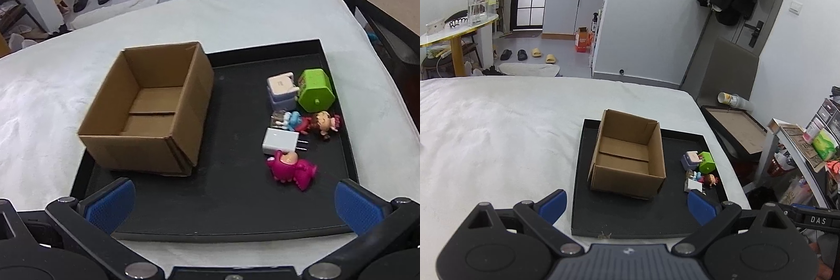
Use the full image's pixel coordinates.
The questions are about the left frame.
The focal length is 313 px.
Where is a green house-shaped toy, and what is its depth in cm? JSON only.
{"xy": [314, 89], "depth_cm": 44.0}
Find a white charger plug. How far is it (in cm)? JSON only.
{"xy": [279, 141], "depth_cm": 42.5}
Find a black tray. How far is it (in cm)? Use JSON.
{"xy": [225, 205], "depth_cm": 39.6}
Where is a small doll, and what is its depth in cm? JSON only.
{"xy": [325, 123], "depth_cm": 42.2}
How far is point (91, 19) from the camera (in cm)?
187.8
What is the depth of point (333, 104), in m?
0.464
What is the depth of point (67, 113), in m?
0.596
